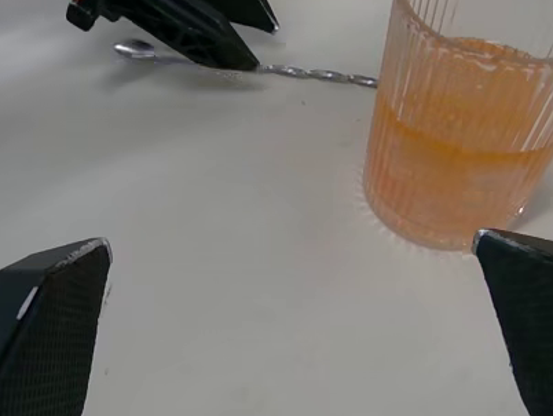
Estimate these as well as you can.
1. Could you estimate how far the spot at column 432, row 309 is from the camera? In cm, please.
About 21.1 centimeters.
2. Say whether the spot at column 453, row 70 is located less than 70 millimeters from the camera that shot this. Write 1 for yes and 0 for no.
0
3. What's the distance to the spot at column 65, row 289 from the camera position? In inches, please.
About 3.0 inches.
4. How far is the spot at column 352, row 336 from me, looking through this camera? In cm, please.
About 20.3 centimeters.
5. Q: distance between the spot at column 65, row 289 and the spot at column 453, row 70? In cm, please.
About 13.0 centimeters.
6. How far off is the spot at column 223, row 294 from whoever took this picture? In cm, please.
About 21.2 centimeters.
